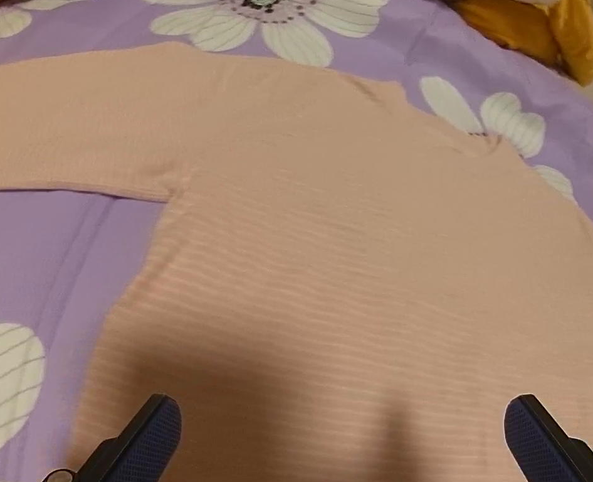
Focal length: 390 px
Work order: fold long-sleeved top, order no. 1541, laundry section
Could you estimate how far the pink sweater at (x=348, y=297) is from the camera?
18.7cm
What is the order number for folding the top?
Order no. 1541
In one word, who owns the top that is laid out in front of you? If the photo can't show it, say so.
Unknown
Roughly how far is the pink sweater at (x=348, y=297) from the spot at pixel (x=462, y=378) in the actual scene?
7.6cm
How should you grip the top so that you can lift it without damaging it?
Pinch the fabric gently, without yanking
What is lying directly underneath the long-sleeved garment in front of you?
A purple floral bed cover
